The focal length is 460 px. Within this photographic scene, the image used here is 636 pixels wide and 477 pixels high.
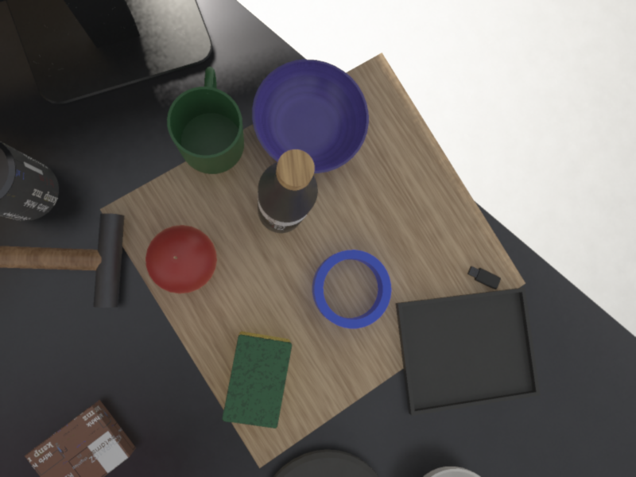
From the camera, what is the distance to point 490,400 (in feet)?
1.957

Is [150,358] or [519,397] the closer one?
[150,358]

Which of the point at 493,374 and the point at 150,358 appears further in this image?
the point at 493,374

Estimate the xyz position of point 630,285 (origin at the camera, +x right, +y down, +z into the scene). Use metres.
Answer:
(1.074, 0.160, 1.571)

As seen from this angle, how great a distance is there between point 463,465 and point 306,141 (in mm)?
471

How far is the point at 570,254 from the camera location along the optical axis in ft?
5.089

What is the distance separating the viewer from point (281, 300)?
0.583 metres

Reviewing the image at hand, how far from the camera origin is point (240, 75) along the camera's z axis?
23.69 inches

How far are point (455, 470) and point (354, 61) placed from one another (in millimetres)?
1290

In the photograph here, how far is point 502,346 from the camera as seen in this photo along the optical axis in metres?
0.613

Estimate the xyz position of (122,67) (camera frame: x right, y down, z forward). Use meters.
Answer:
(-0.245, -0.213, 0.572)

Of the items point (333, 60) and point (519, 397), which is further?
point (333, 60)

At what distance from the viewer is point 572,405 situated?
623mm

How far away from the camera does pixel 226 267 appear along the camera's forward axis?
1.895 feet

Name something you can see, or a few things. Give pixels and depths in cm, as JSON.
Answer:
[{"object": "bottle", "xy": [287, 191], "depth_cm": 39.2}, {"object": "bowl", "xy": [311, 113], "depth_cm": 60.5}, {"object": "box", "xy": [83, 447], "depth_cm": 51.3}, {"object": "sponge", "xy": [257, 380], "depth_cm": 53.3}]

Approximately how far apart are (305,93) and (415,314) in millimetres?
325

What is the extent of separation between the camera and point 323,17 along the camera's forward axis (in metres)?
1.507

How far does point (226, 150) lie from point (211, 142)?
8.5 centimetres
